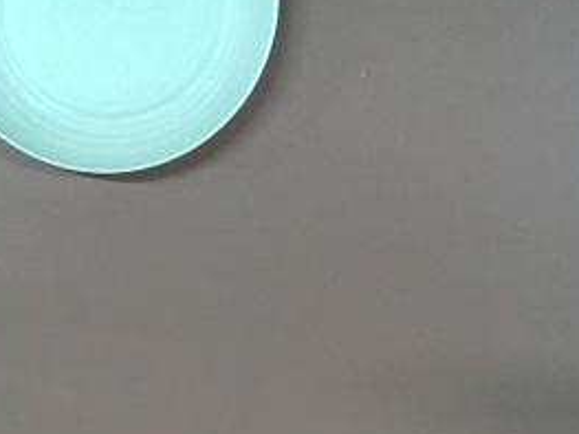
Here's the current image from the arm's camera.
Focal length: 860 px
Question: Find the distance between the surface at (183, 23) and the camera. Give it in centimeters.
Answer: roughly 57.4 centimeters

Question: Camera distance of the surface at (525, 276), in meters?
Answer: roughly 0.598 meters

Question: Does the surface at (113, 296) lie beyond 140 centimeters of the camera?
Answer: no

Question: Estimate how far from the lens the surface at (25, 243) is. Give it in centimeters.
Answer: roughly 58.6 centimeters

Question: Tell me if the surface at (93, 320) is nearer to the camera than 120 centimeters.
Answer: yes

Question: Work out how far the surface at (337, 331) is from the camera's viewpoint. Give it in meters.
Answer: roughly 0.597 meters

